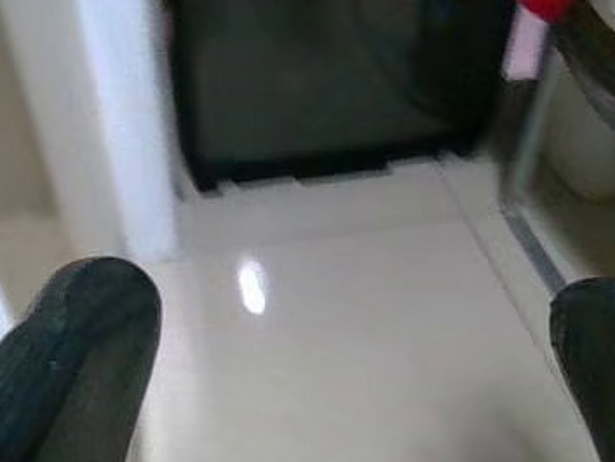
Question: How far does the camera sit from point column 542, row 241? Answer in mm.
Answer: around 1118 mm

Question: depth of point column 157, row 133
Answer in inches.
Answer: around 37.9 in

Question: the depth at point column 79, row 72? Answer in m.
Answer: around 0.794 m

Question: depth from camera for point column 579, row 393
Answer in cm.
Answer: around 9.8 cm

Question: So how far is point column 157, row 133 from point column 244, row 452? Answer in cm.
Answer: around 43.3 cm

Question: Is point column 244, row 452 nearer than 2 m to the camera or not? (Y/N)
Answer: Y

